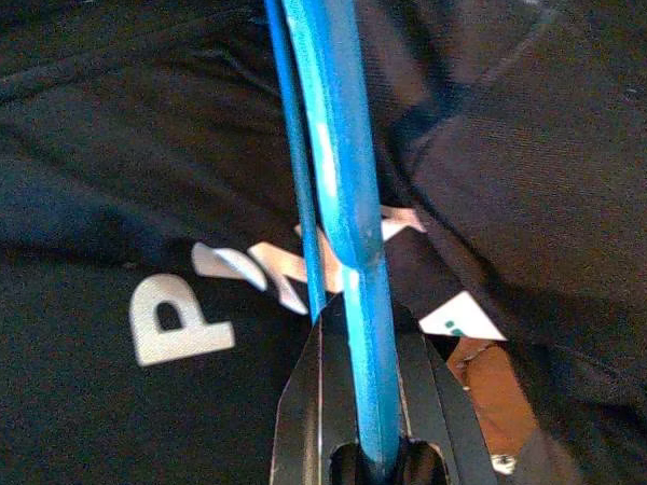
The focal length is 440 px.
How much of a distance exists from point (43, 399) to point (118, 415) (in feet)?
0.067

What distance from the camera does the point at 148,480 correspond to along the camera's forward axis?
0.102 meters

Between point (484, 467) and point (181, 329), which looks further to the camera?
point (181, 329)

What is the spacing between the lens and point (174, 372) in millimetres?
117

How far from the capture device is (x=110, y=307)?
0.382ft

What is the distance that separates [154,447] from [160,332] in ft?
0.096

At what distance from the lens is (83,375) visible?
107 millimetres

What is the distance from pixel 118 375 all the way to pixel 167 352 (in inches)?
0.52

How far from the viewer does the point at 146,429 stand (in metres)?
0.107

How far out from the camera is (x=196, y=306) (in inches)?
5.06

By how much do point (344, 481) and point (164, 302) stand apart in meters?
0.085

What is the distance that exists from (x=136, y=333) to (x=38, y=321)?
0.075 feet

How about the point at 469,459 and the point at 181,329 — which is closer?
the point at 469,459

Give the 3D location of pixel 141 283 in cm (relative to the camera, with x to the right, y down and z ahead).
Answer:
(-5.1, 1.2, 12.3)

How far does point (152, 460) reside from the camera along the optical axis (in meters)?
0.104

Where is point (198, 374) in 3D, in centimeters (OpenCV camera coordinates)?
(-3.4, 3.6, 12.0)

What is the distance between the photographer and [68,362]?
0.107m

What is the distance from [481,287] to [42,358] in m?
0.111

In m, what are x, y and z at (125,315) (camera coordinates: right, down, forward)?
(-0.053, 0.020, 0.117)

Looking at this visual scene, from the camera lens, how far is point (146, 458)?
104 millimetres
